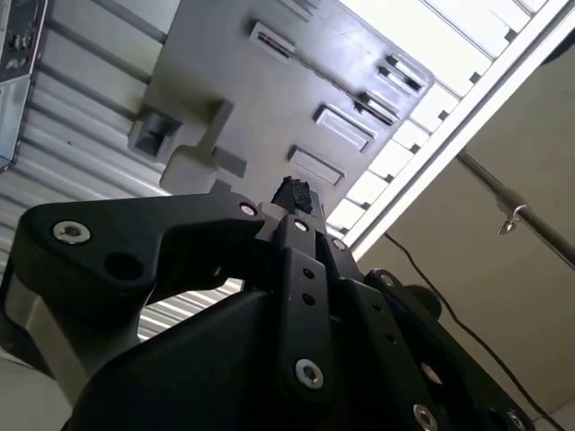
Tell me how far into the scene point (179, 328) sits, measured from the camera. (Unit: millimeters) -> 68 mm
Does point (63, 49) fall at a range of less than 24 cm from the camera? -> no
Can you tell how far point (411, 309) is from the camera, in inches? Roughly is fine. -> 4 in
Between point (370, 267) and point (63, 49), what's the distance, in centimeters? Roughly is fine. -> 134 cm
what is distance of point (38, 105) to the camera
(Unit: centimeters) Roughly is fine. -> 33 cm
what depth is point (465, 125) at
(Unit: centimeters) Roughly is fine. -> 34 cm
